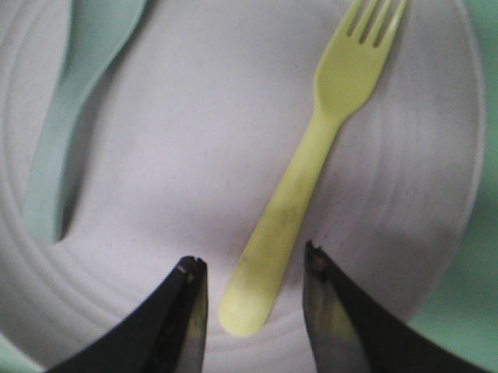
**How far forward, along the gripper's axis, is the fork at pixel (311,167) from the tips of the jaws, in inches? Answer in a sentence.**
For the fingertips to be even with the fork at pixel (311,167), the arm must advance 2.3in.

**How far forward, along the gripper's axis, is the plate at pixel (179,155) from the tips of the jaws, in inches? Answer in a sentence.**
For the fingertips to be even with the plate at pixel (179,155), the arm must advance 2.9in.

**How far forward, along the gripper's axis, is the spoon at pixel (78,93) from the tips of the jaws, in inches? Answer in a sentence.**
For the fingertips to be even with the spoon at pixel (78,93), the arm must advance 2.7in.

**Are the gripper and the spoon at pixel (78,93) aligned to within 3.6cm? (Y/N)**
N

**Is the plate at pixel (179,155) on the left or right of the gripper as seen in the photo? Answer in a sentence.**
In the photo, the plate at pixel (179,155) is found to the left of the gripper.

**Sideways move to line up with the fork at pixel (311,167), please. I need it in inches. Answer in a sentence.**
The left/right gap between the gripper fingers and the fork at pixel (311,167) measures 1.0in right.

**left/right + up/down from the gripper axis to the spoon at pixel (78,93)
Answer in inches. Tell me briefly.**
It's 3.0in left and 1.8in up in the gripper's frame.

